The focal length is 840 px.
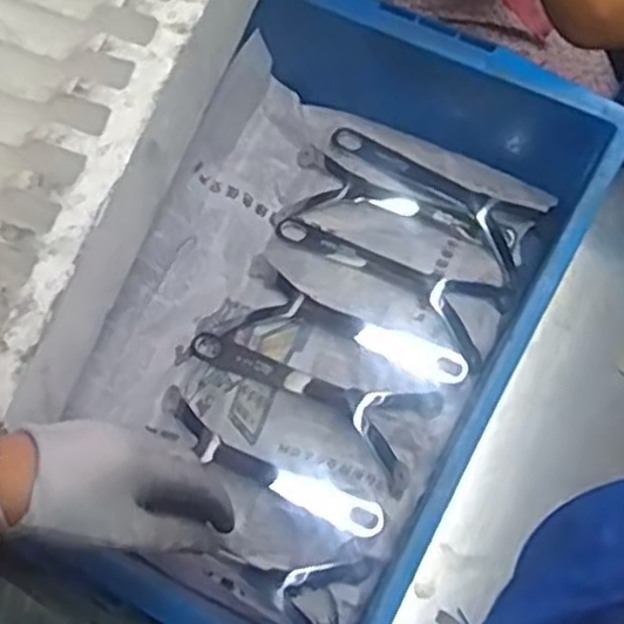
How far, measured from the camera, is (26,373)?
471mm

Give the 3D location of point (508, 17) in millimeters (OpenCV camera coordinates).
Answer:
(200, -300, 874)

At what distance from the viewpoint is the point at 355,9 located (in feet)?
2.30

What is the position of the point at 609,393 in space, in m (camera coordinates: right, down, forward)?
(0.269, 0.074, 0.770)

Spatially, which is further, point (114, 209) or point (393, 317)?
point (393, 317)

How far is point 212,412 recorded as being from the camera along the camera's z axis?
72.5 cm

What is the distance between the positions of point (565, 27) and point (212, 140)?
316mm

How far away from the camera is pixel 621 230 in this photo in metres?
0.83

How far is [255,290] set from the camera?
0.77 m

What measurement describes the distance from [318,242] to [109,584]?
1.177 ft

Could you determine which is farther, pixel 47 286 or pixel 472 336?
pixel 472 336

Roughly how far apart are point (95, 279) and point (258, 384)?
242 mm

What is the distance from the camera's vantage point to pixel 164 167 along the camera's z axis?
22.11 inches

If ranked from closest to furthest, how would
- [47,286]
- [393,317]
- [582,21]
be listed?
[47,286] < [582,21] < [393,317]

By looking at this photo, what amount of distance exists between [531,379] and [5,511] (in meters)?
0.52

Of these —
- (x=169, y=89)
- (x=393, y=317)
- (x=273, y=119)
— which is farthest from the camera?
(x=273, y=119)

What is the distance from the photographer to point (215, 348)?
75.1 cm

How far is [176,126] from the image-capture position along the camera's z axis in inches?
21.88

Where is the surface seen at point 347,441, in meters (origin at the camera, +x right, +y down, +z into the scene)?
(0.030, 0.108, 0.702)

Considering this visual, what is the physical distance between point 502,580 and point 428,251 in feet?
0.94

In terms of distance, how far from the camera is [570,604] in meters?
0.67

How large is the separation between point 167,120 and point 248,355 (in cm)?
25.3

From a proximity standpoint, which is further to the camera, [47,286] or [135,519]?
[47,286]
